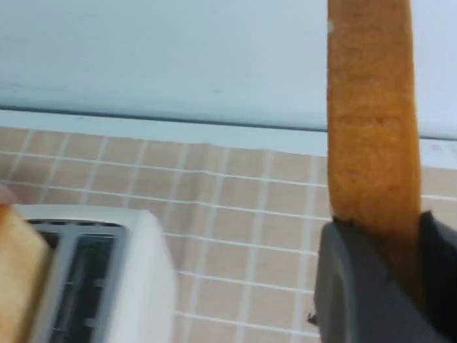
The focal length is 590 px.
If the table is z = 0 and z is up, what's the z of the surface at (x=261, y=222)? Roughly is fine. roughly 0 mm
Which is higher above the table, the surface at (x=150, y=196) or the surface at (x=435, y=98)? the surface at (x=435, y=98)
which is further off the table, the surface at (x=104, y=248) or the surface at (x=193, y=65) the surface at (x=104, y=248)
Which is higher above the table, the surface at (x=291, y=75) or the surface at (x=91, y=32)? the surface at (x=91, y=32)
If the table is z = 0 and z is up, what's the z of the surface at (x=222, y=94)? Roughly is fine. roughly 41 mm
